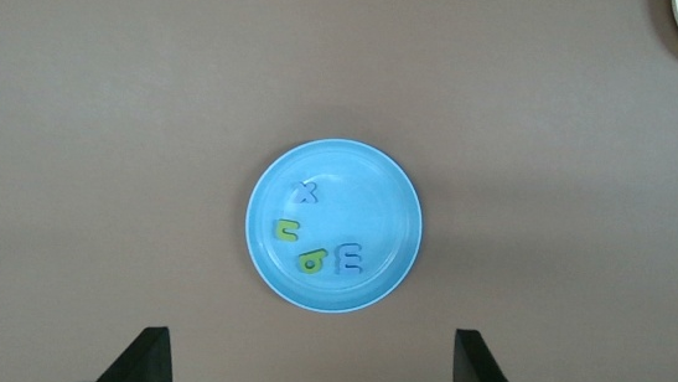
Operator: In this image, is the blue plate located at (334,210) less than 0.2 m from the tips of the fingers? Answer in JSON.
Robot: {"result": false}
